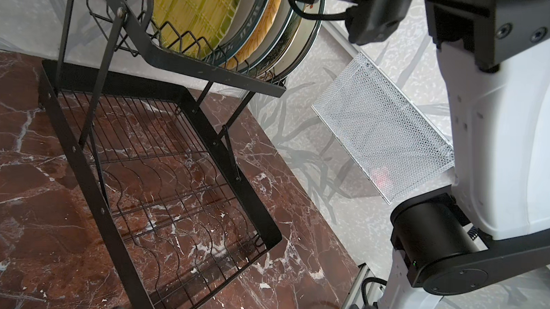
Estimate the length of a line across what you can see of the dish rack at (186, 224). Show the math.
True size ≈ 32.9 cm
Edges: (74, 174), (281, 85)
Size in pixels = √((281 − 74)² + (174 − 85)²) = 225 px
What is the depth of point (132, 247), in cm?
34.7
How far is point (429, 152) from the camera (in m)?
0.599
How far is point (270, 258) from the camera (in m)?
0.516
